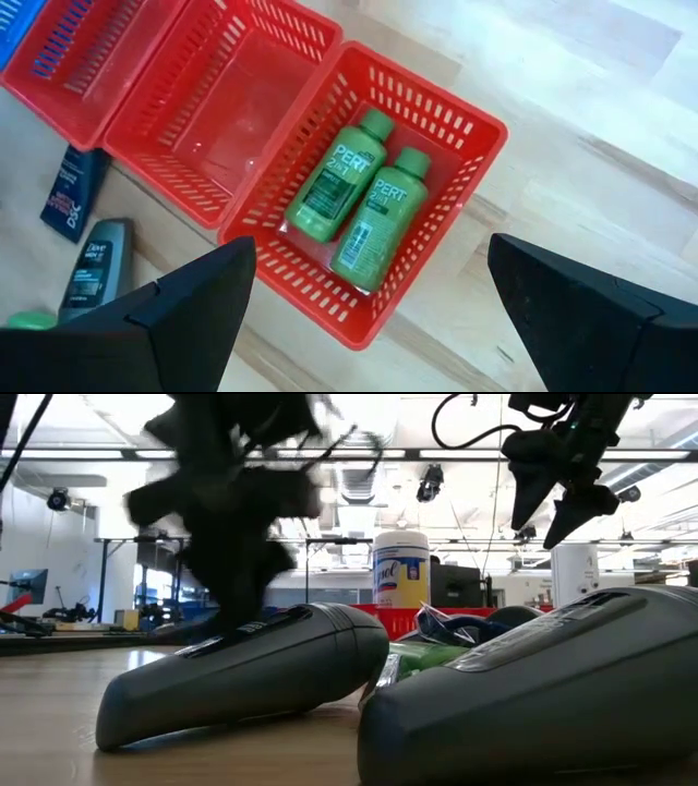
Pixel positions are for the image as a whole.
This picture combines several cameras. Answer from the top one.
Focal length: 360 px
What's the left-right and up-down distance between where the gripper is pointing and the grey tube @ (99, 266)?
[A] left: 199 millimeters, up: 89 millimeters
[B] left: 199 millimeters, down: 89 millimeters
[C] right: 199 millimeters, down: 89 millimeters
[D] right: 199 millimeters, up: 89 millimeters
B

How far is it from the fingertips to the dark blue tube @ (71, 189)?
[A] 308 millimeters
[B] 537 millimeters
A

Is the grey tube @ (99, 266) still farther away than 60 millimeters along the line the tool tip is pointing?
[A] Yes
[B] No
A

